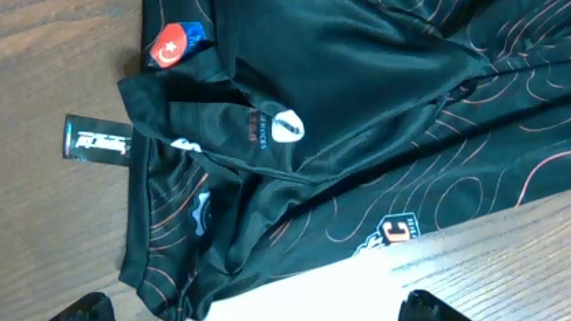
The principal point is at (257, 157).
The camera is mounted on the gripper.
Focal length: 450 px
- Work out the vector from the gripper's fingertips to the small dark tag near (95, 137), giving x, y, z in mm along the camera axes x right, y down, z forward.
= (-113, -47, 214)
